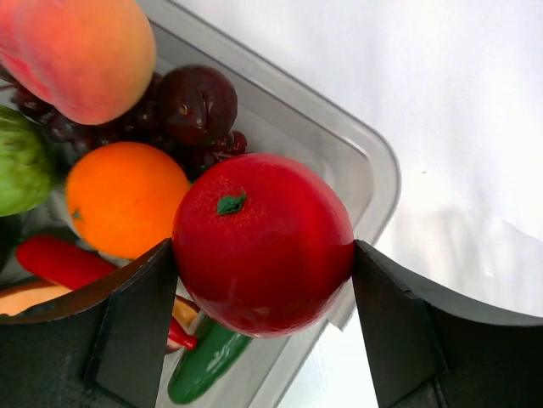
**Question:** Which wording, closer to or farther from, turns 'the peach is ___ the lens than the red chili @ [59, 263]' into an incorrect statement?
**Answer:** farther from

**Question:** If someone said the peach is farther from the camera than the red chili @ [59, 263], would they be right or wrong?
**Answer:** wrong

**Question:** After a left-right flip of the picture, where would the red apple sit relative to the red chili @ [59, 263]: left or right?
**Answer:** left

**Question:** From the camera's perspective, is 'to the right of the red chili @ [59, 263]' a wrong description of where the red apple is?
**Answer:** no

